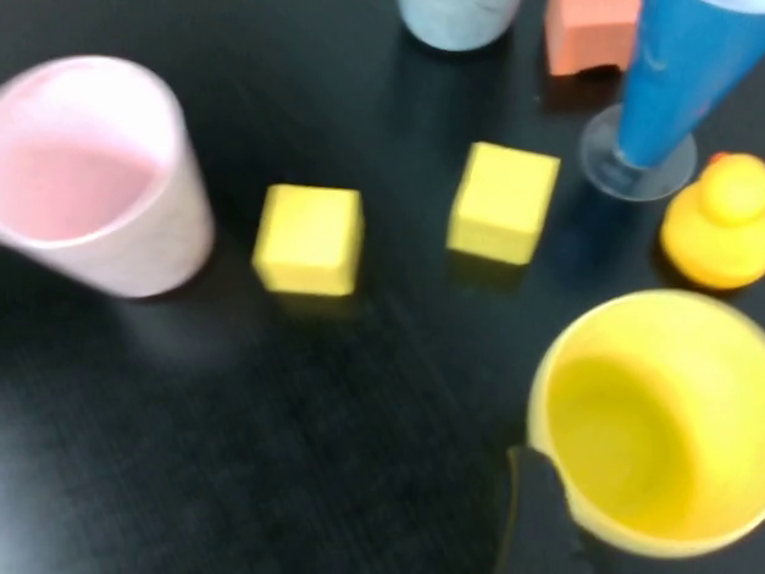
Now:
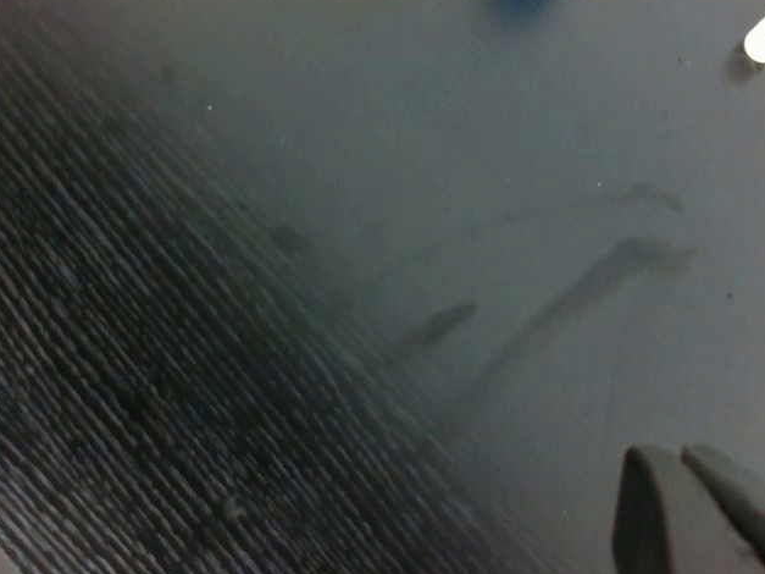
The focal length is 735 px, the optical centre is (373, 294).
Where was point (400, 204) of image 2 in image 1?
out of view
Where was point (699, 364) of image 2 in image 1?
out of view
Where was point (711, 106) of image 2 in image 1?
out of view
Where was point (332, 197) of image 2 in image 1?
out of view
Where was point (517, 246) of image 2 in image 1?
out of view
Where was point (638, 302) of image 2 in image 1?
out of view
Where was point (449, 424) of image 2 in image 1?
out of view
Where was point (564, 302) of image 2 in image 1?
out of view
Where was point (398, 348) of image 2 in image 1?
out of view
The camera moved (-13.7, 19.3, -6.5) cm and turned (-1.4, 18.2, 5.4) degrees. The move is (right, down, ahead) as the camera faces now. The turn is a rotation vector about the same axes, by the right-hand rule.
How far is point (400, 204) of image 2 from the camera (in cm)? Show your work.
Match in image 1: out of view, so can't triangulate
Estimated depth ≈ 29.6 cm
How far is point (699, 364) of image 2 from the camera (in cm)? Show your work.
Match in image 1: out of view, so can't triangulate
Estimated depth ≈ 30.9 cm
